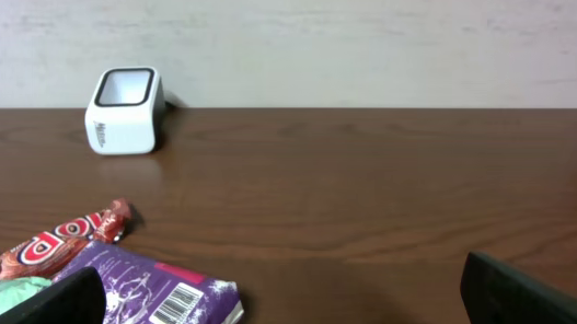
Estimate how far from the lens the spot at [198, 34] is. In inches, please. roughly 21.4 inches
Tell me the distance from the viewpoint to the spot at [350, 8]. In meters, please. roughly 0.527 meters
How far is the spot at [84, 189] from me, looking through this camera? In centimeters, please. roughly 40.3 centimeters
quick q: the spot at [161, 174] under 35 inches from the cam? yes
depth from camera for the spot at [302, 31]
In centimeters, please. roughly 54.4 centimeters
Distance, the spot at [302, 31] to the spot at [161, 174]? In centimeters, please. roughly 30.1 centimeters
